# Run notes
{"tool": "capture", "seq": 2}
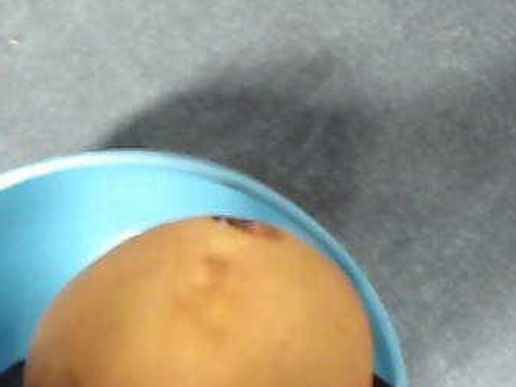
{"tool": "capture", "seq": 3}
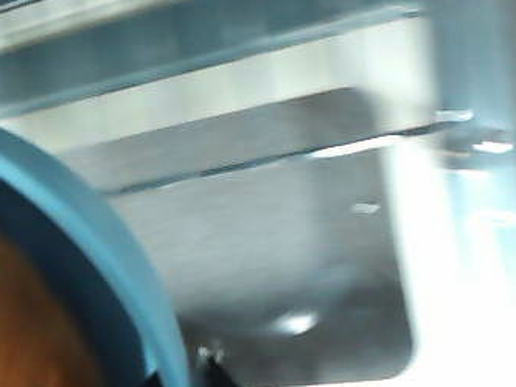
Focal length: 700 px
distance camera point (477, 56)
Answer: 23.8cm.
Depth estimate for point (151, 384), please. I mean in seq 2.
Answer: 8.5cm.
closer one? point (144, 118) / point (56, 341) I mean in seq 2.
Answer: Point (56, 341).
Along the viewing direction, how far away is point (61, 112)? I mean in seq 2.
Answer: 18.4cm.
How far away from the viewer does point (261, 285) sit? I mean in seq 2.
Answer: 9.5cm.
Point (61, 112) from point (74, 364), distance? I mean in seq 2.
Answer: 10.8cm.
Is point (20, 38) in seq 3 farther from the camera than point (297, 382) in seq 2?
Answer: Yes.
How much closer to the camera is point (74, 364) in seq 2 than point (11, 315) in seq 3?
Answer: 2.9cm.
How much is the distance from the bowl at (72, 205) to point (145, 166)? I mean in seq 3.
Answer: 17.6cm.
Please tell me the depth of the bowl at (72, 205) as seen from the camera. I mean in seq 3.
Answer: 9.7cm.
